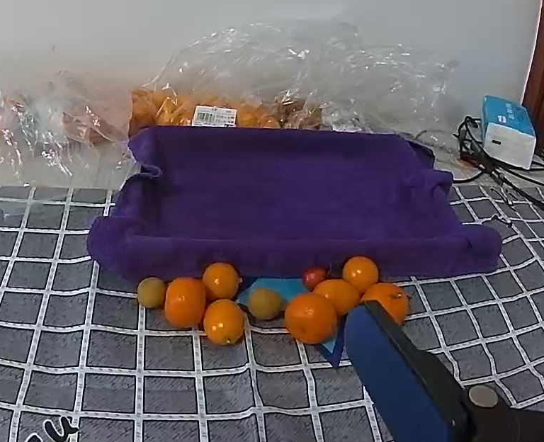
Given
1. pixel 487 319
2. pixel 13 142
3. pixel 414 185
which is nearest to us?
pixel 487 319

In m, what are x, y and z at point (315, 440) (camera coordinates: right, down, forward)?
(0.037, 0.149, 0.272)

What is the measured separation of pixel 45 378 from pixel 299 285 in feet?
0.74

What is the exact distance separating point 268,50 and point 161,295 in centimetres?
39.6

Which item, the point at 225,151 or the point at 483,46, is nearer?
the point at 225,151

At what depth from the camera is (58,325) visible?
311 millimetres

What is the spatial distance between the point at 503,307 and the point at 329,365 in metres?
0.20

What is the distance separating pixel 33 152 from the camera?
435mm

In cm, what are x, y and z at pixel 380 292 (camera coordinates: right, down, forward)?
(9.1, 5.9, 35.1)

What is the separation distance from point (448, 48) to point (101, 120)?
1.905 feet

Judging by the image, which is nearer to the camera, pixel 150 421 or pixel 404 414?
pixel 404 414

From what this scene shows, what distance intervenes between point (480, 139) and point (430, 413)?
0.72 meters

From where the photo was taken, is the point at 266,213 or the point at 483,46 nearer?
the point at 266,213

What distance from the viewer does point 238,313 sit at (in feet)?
1.07

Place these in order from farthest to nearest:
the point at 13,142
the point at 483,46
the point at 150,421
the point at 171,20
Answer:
the point at 483,46
the point at 171,20
the point at 13,142
the point at 150,421

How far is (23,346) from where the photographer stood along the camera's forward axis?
287 millimetres

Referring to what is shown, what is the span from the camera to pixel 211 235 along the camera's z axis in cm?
41.6

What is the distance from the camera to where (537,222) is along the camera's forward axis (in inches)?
20.03

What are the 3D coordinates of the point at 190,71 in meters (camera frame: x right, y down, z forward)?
(-0.107, -0.206, 0.569)

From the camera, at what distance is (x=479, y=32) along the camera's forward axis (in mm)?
665

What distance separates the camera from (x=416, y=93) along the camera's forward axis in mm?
624

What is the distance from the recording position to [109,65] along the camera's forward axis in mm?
598

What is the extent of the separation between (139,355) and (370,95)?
486 mm
